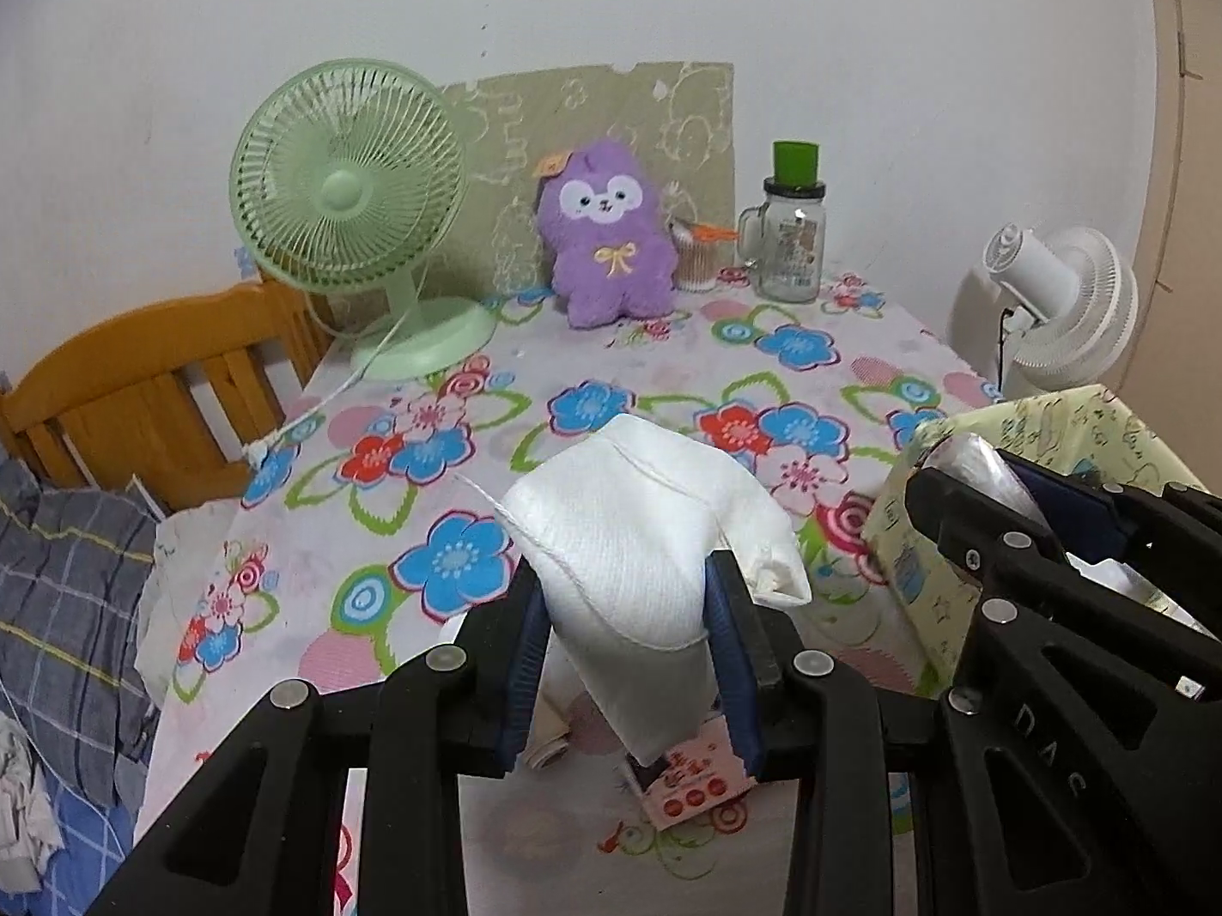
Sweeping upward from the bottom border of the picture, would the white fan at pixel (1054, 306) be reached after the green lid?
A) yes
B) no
B
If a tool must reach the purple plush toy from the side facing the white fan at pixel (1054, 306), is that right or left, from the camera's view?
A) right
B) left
A
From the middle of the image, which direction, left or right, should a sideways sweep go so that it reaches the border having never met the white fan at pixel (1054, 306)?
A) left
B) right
A
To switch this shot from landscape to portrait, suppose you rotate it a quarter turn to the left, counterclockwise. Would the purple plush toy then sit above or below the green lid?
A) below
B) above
A
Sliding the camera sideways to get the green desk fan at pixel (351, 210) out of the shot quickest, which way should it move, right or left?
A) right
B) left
A
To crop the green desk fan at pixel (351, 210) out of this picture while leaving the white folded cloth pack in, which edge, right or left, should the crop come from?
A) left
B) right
A
